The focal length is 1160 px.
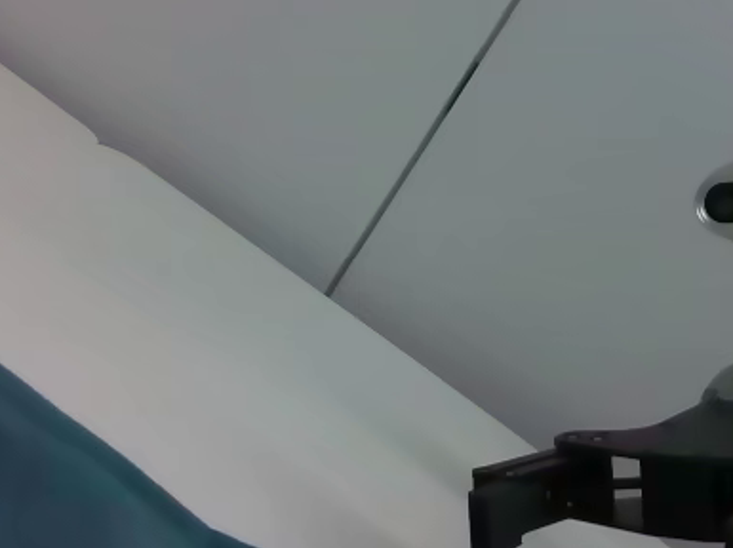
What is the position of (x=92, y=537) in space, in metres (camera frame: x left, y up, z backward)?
(0.082, -0.079, -0.354)

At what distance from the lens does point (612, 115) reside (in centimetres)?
81.9

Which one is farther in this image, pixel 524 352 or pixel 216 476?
pixel 524 352

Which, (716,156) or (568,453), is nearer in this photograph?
(568,453)

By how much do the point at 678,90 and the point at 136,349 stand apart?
0.443 m

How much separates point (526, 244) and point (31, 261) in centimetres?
38.4

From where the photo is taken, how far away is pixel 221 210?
895 millimetres

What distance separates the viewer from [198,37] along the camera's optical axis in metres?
0.894

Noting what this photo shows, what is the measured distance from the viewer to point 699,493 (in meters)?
0.380

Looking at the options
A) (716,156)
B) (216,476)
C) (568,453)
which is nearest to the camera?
(568,453)

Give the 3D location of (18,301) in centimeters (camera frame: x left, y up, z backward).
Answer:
(15.7, -1.2, -53.2)

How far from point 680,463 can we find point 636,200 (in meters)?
0.461

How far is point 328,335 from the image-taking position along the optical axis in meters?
0.764

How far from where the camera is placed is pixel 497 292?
85.1cm

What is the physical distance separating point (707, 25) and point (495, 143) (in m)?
0.168

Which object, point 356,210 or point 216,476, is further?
point 356,210

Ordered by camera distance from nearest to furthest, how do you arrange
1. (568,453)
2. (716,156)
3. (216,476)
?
(568,453), (216,476), (716,156)

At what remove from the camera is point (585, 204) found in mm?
830

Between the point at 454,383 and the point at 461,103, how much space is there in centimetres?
20.8

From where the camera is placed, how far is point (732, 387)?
473 millimetres

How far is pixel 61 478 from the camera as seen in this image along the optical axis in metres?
0.375

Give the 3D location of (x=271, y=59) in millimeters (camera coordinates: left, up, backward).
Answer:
(72, 163, -881)

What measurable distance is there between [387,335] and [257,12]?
26.5 cm
